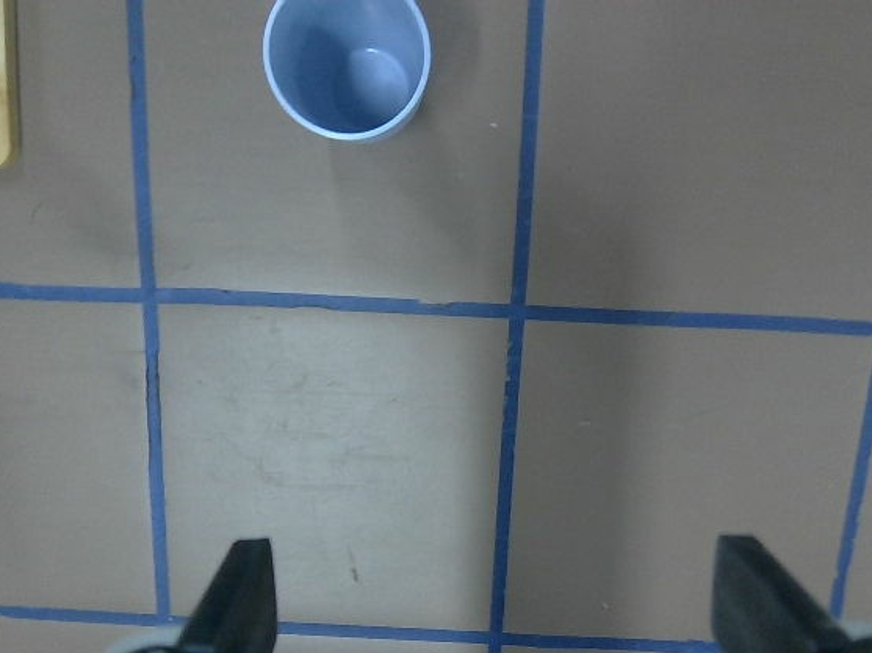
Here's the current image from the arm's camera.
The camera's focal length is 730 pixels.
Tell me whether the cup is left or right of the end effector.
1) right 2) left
2
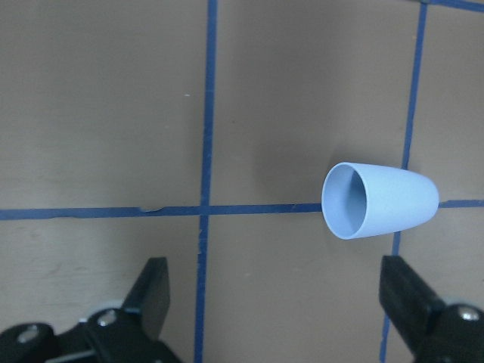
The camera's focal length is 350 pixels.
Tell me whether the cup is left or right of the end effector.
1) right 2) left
1
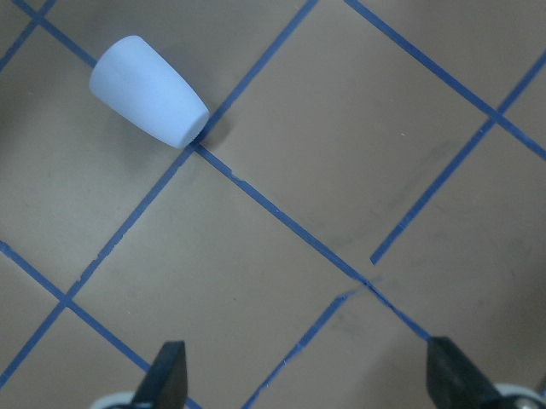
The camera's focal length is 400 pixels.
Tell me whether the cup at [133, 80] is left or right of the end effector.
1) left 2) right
1
